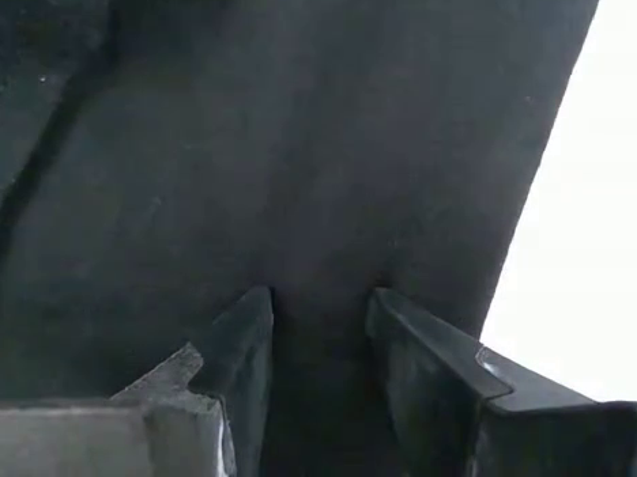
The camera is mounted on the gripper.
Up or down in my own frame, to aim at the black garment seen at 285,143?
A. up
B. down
A
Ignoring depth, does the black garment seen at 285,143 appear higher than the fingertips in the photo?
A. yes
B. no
A
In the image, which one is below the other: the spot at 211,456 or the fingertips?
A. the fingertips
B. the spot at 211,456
B
